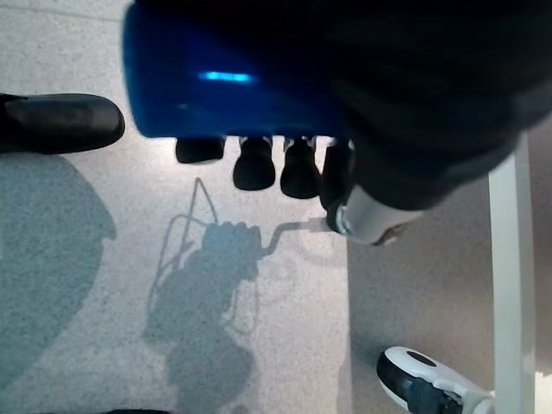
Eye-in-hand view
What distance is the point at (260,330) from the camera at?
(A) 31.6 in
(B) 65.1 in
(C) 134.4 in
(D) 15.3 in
D
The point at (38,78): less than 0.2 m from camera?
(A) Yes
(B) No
B
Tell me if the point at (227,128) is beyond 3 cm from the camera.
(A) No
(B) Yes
B
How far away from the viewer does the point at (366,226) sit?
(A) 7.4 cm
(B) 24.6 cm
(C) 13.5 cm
A
